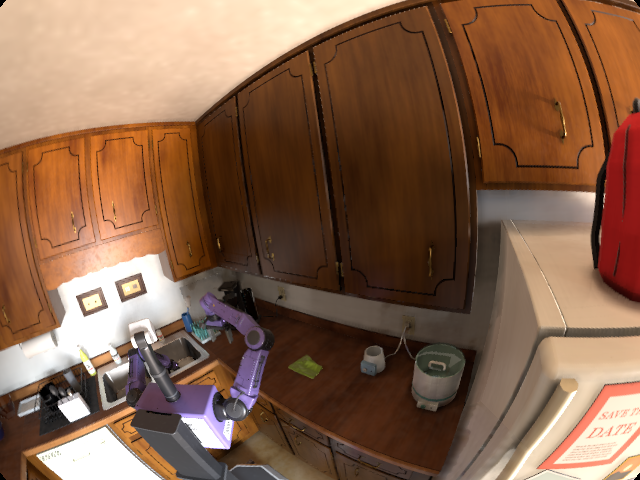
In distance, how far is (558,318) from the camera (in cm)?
17.3

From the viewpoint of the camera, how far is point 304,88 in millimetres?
795

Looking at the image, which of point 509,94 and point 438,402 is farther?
point 438,402

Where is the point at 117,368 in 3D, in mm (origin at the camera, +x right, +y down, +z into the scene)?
(-1402, 889, 1051)

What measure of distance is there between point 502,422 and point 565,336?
0.496 ft

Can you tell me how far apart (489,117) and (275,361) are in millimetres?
1452

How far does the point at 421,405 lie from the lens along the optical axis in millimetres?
743

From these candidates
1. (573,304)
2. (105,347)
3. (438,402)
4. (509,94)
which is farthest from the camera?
(105,347)

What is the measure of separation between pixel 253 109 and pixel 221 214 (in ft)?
2.193

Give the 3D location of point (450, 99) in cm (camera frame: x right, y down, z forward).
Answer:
(36.6, -39.4, 51.7)

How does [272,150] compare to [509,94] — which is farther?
[272,150]

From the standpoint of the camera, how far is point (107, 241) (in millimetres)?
998

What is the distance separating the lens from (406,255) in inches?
28.86

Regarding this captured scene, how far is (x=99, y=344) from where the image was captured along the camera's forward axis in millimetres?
1069

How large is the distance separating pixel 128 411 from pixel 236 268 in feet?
3.696

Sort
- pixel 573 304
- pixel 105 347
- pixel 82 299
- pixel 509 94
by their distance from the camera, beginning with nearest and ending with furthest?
pixel 573 304
pixel 509 94
pixel 82 299
pixel 105 347

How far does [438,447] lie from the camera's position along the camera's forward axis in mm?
550

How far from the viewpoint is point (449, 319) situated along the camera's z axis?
0.985 meters

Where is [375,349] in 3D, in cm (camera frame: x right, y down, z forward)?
(28.3, 55.8, 110.6)

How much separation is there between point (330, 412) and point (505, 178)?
3.493 ft

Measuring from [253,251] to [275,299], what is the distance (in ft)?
2.199

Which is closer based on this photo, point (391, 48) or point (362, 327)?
point (391, 48)

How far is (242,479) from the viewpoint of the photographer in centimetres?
87.9
